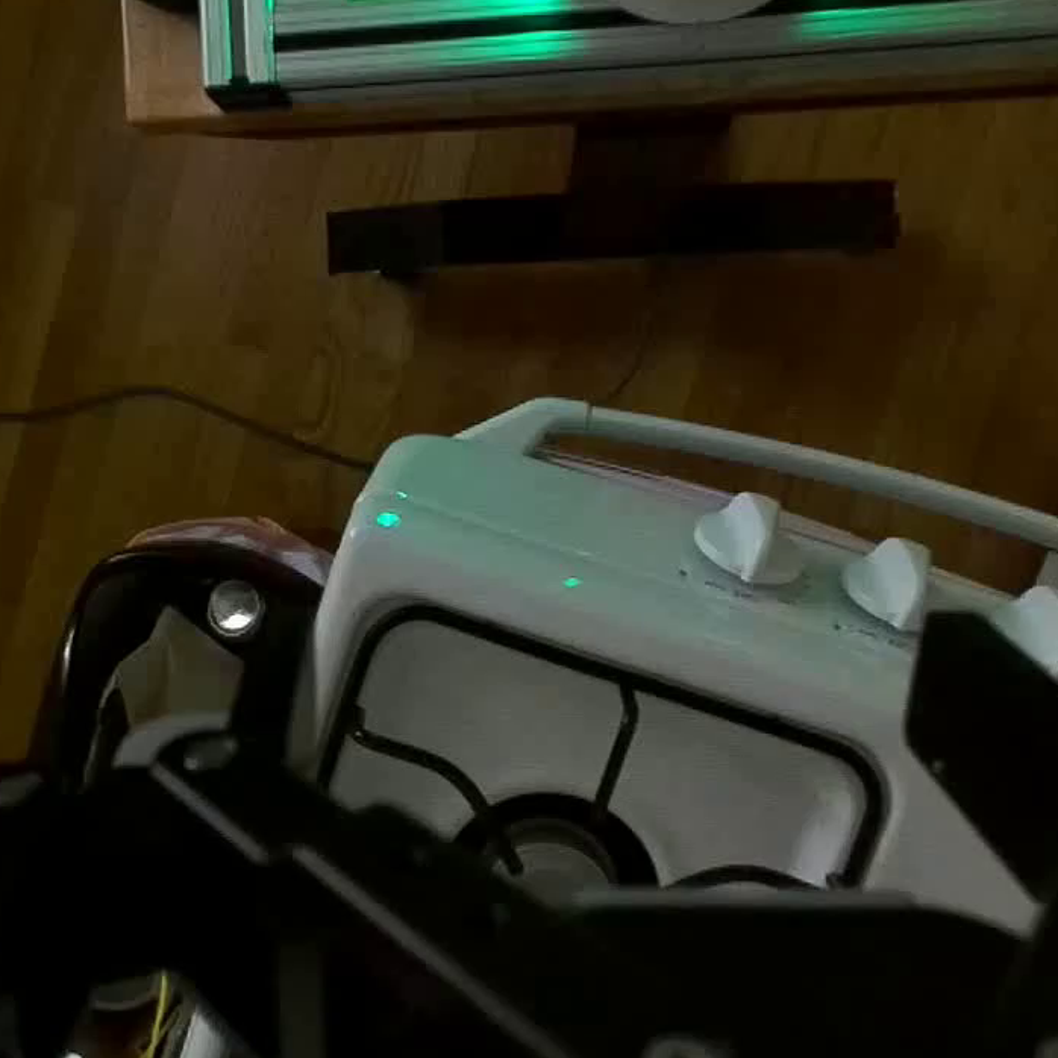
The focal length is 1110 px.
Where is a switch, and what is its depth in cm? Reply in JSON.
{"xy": [743, 544], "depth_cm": 50.1}
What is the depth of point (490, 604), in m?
0.47
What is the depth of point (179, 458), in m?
1.43
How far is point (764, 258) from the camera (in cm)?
129.9
